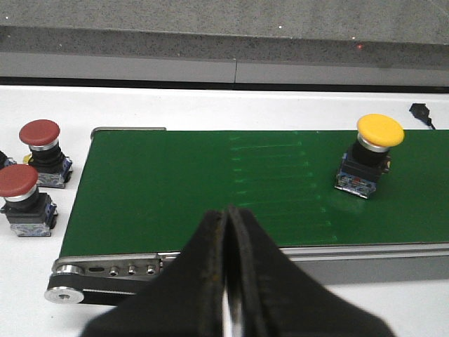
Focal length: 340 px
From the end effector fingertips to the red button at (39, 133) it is 0.31 m.
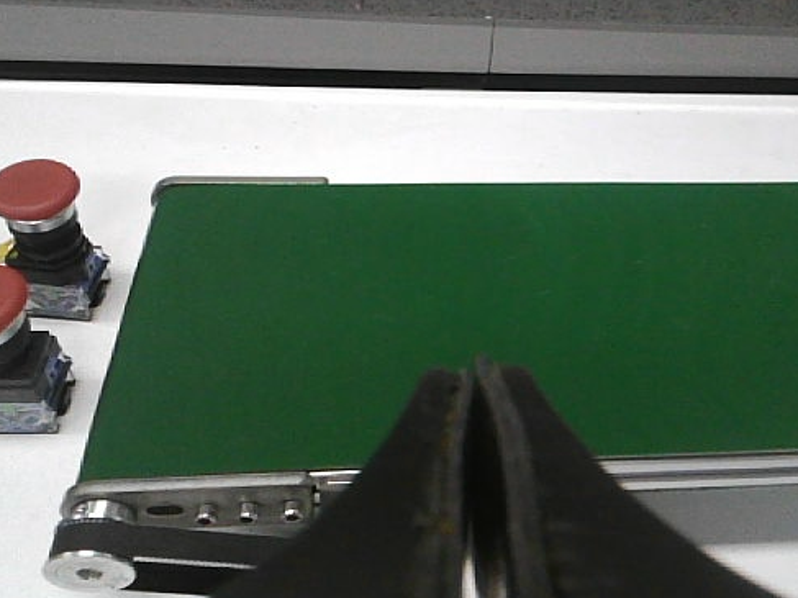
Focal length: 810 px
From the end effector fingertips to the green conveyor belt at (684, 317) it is 0.24 m.
